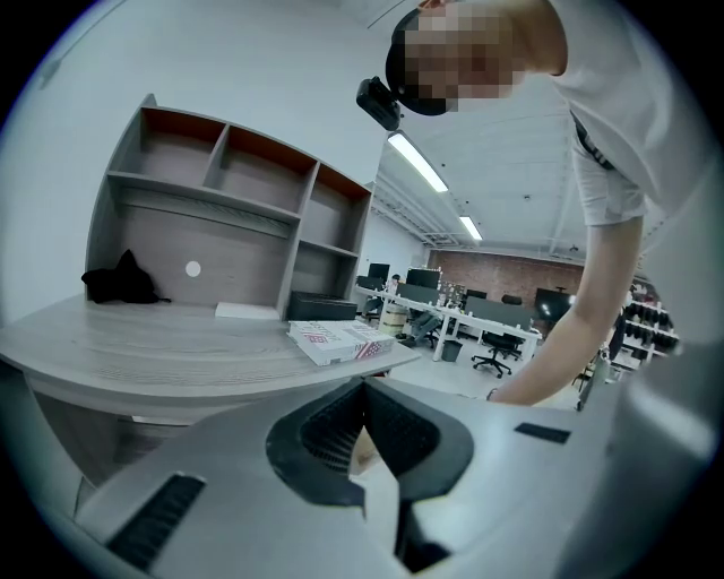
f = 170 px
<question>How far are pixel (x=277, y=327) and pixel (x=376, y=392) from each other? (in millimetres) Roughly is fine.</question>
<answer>Roughly 447 millimeters</answer>
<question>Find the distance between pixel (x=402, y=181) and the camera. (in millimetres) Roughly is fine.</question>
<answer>Roughly 2902 millimeters</answer>
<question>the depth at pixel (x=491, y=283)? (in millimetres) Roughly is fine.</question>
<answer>Roughly 4231 millimeters</answer>
